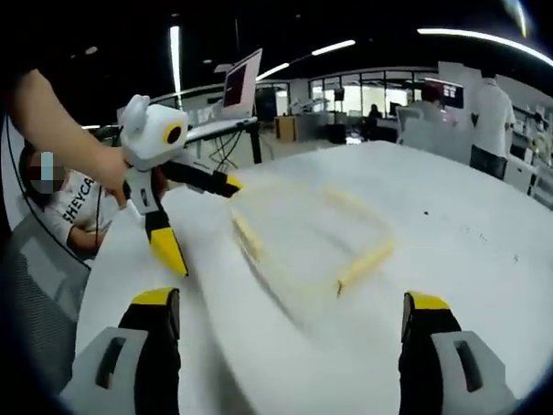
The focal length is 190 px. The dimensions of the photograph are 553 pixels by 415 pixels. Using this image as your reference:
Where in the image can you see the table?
(461, 223)

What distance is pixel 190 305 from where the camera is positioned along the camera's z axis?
0.589 feet

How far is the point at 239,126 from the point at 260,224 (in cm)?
36.1

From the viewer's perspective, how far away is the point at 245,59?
0.545 meters

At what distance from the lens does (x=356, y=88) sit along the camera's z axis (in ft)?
13.995

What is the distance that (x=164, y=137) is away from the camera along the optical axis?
0.584 feet

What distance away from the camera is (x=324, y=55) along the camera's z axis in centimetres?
405.7

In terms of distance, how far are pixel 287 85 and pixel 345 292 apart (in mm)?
6564

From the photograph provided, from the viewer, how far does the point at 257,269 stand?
0.736 ft

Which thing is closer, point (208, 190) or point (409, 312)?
point (409, 312)

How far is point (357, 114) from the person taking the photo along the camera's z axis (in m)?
4.437

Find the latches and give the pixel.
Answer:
[366, 266]

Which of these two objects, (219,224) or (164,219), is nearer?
(164,219)

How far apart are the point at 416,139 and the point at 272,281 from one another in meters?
1.339

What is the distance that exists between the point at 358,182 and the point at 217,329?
0.406 m

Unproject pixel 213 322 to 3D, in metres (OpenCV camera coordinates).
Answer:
(-0.064, 0.114, 0.161)

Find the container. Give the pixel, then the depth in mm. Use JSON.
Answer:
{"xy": [306, 233], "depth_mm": 276}

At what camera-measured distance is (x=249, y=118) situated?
1.804ft

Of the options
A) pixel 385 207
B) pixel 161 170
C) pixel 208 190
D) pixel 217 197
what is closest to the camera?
pixel 161 170

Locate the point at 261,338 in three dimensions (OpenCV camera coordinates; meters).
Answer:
(-0.014, 0.117, 0.144)
